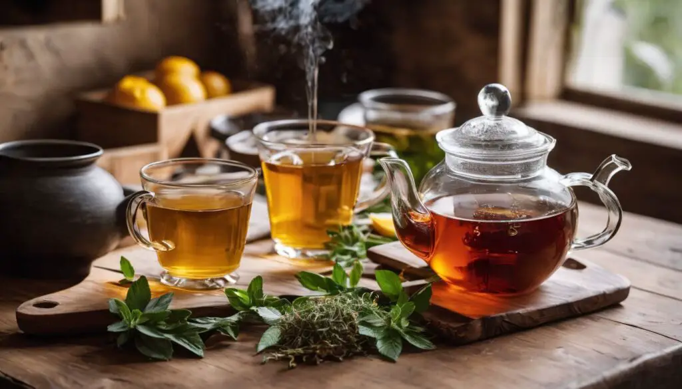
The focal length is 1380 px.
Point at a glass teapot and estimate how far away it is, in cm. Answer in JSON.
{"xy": [495, 204], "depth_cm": 105.6}
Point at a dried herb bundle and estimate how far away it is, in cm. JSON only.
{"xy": [323, 328], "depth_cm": 99.6}
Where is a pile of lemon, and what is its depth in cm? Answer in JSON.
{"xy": [170, 86], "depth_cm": 168.8}
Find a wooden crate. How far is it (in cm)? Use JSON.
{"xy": [167, 120], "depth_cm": 162.9}
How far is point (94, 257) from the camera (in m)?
1.131
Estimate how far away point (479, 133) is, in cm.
105.6
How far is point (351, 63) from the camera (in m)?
2.020
